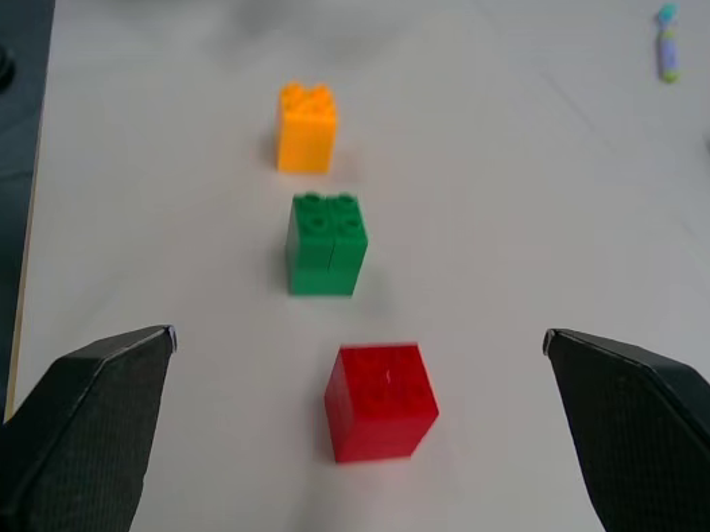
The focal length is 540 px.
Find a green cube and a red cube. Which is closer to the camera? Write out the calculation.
Green cube: pixel (328, 241), depth ≈ 22.9 cm
Red cube: pixel (379, 400), depth ≈ 18.4 cm
Compare the depths: 18.4 < 22.9
Closer to the camera: red cube
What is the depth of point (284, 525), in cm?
18.5
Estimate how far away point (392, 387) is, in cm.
18.8
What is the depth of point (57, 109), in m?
0.309
